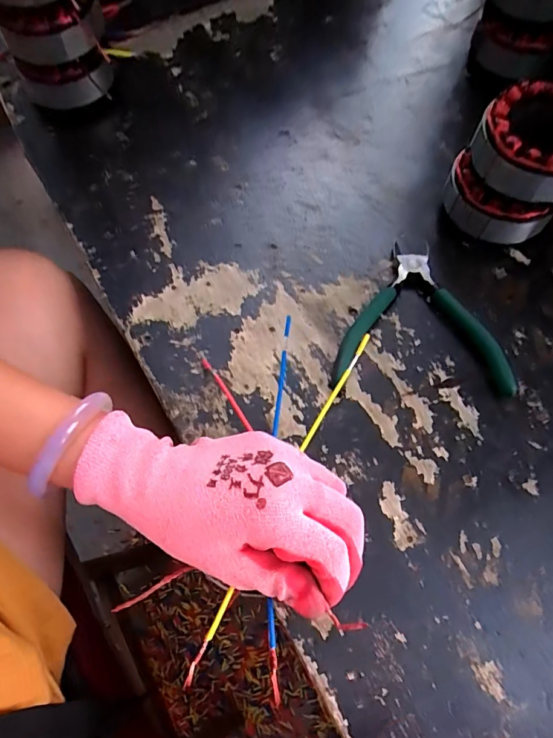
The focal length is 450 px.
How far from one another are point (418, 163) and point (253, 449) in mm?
366

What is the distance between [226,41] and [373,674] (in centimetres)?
58.8

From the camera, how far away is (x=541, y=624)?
266 millimetres

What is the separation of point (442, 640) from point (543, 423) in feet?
0.564

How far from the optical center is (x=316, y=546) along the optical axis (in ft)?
0.669

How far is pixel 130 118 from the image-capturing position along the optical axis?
492 mm

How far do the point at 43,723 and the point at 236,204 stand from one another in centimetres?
43.6

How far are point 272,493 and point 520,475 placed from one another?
0.203m

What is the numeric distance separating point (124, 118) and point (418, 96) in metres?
0.287

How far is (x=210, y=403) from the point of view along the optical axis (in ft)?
1.098

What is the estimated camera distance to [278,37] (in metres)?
0.541

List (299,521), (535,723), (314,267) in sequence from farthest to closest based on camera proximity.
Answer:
(314,267), (535,723), (299,521)

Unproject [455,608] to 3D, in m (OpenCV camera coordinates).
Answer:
(0.114, 0.153, 0.269)

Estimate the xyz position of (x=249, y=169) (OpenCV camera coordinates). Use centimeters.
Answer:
(-2.7, -17.3, 45.8)

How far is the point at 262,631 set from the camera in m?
0.731

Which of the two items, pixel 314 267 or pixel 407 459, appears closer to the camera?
pixel 407 459

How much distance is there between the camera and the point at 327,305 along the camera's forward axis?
0.383m

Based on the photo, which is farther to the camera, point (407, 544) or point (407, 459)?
point (407, 459)

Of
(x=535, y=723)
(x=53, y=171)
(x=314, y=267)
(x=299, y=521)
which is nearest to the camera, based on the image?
(x=299, y=521)

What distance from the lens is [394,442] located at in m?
0.326

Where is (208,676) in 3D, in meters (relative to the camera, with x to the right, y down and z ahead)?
(-0.117, 0.534, 0.693)

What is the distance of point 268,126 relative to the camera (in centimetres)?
48.4

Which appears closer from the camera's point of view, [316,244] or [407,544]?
[407,544]
